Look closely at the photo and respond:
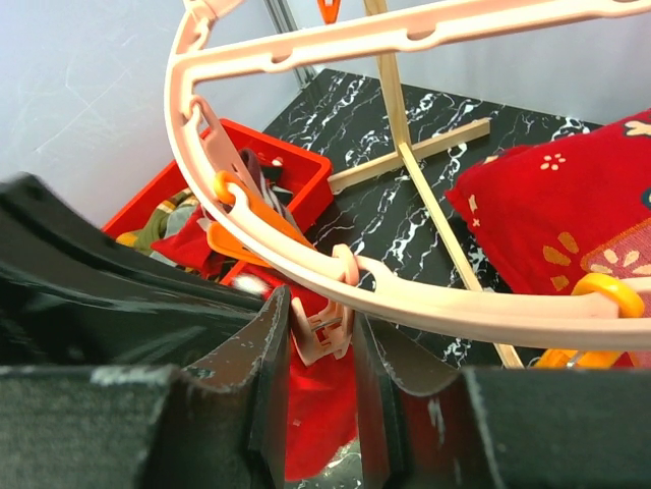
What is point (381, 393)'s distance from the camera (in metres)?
0.07

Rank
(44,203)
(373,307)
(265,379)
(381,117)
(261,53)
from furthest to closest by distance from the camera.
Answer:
(381,117) → (261,53) → (44,203) → (373,307) → (265,379)

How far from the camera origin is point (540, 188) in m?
0.40

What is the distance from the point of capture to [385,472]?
6.8 centimetres

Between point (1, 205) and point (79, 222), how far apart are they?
0.03 metres

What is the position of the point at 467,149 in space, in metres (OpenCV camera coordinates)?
(0.213, -0.154, 0.613)

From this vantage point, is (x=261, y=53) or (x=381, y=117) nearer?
(x=261, y=53)

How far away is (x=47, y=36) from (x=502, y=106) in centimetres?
67.5

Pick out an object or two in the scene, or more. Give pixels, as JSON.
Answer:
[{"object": "red sock", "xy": [315, 418]}, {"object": "ring", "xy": [623, 294]}]

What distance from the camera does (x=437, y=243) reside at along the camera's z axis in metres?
0.54

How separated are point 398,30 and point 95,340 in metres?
0.17

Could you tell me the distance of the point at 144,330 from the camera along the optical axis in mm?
154

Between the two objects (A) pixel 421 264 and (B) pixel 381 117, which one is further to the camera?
(B) pixel 381 117

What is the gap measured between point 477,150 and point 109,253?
56.9 centimetres

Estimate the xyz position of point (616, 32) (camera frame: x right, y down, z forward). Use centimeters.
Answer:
(33.8, -25.5, 46.4)

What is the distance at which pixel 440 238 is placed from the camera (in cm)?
54.1

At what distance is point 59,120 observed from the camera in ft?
1.92

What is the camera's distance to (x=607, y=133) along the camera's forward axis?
39.4 cm
